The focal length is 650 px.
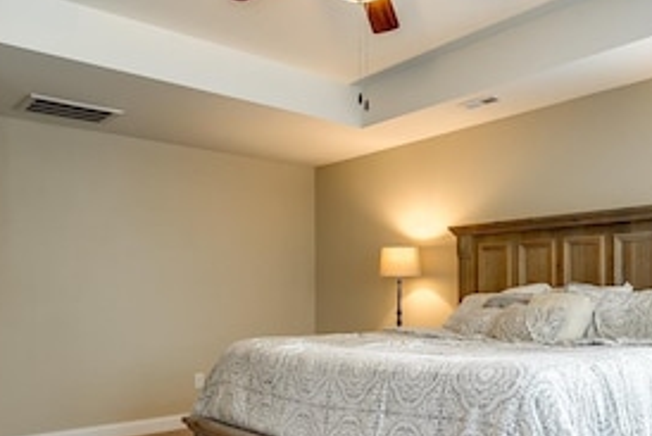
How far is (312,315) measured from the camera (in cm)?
639

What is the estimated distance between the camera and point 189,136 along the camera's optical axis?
17.6ft

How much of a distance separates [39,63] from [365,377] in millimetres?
2633

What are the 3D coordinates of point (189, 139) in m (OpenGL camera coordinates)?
(-1.07, 0.59, -5.46)

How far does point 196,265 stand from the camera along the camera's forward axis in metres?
5.69

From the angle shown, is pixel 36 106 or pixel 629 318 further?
pixel 36 106

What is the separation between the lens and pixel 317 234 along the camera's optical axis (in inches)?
253

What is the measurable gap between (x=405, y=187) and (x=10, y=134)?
295cm

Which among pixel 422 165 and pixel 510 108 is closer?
pixel 510 108

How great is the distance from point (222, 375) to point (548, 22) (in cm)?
265

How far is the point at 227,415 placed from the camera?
3.08 meters

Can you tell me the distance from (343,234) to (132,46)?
2.72 meters

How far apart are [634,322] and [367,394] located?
1.66m

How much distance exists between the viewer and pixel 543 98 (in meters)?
4.29

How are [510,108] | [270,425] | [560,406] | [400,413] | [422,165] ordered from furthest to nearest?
1. [422,165]
2. [510,108]
3. [270,425]
4. [400,413]
5. [560,406]

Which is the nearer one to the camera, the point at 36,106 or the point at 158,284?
the point at 36,106

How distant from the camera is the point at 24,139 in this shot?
4.96 metres

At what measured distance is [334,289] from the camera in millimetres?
6184

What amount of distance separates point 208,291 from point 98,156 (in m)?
1.40

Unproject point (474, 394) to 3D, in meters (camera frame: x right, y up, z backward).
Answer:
(0.48, -0.57, -1.99)

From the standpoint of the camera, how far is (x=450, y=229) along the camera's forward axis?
4.88 meters

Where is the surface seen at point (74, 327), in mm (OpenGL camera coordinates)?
(-1878, -859, -5043)

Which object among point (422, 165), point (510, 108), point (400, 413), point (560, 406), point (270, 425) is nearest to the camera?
point (560, 406)
